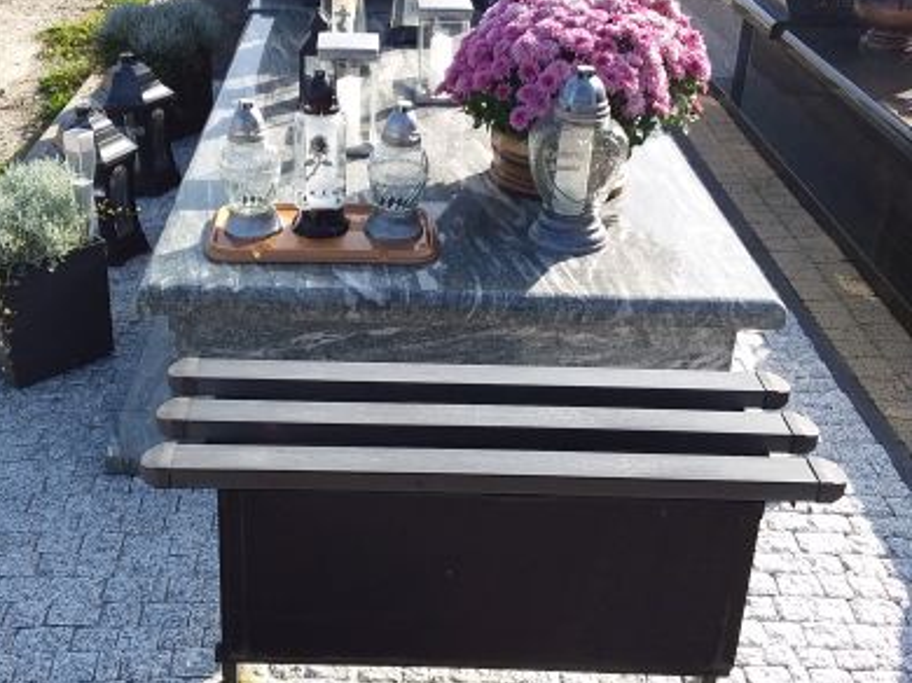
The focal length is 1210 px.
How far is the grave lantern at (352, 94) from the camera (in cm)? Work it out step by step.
Opposite edges: (349, 32), (349, 155)
Physical size ≈ 26.7 cm
Apparent size = 155 − 32 = 123 px
Distance from the camera = focal length × physical size / apparent size = 1210 × 26.7 / 123 = 262.7 cm
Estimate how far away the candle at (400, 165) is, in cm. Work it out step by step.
Opposite edges: (401, 102), (391, 247)
Physical size ≈ 26.2 cm
Apparent size = √((401 − 391)² + (247 − 102)²) = 145 px
Distance from the camera = focal length × physical size / apparent size = 1210 × 26.2 / 145 = 218.6 cm
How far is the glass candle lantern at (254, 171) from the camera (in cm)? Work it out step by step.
Opposite edges: (249, 99), (251, 243)
Physical size ≈ 27.3 cm
Apparent size = √((251 − 249)² + (243 − 99)²) = 144 px
Distance from the camera = focal length × physical size / apparent size = 1210 × 27.3 / 144 = 229.4 cm
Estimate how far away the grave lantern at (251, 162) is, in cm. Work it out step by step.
Opposite edges: (249, 99), (252, 242)
Physical size ≈ 27.3 cm
Apparent size = √((252 − 249)² + (242 − 99)²) = 143 px
Distance from the camera = focal length × physical size / apparent size = 1210 × 27.3 / 143 = 231.0 cm
